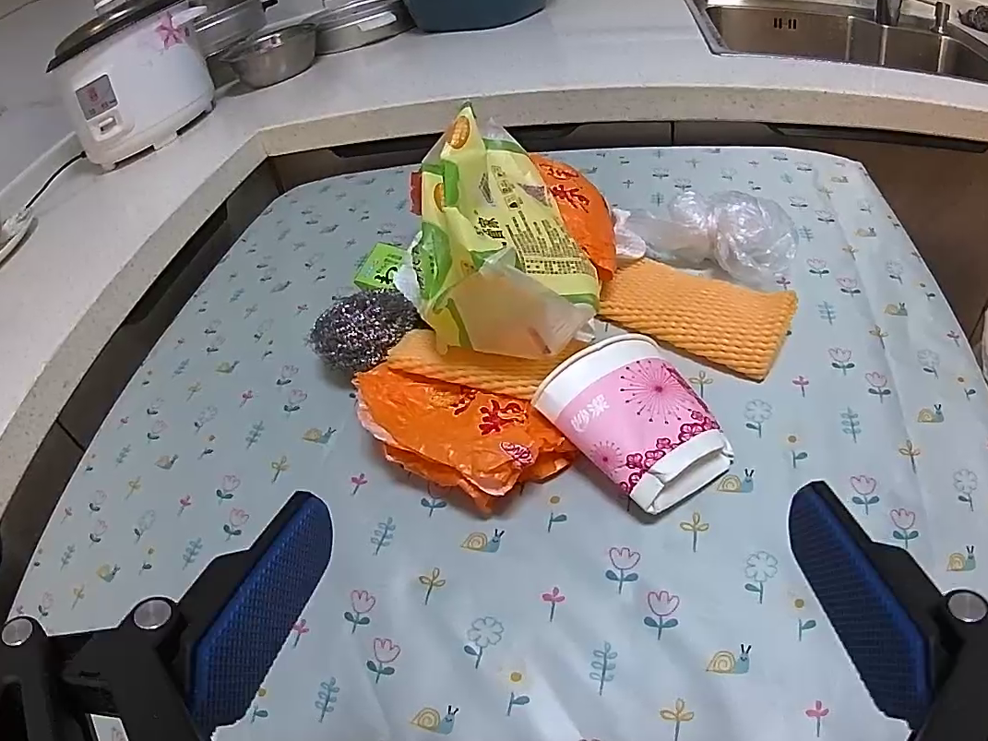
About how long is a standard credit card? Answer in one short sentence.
A standard credit card is about 8.6 centimetres long.
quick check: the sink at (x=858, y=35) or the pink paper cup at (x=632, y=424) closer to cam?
the pink paper cup
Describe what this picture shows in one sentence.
A gripper with two blue-padded fingers faces a pile of used packaging, a paper cup and a metal scrubber on a patterned tablecloth in a kitchen.
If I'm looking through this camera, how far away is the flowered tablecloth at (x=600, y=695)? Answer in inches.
8.3 inches
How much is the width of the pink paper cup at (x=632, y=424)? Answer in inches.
3.9 inches
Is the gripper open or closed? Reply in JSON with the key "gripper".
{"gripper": "open"}
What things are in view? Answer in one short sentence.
There is a paper cup, a metal scrubber, orange and green plastic wrappers, orange foam netting, clear plastic, a rice cooker, metal bowls and a sink.
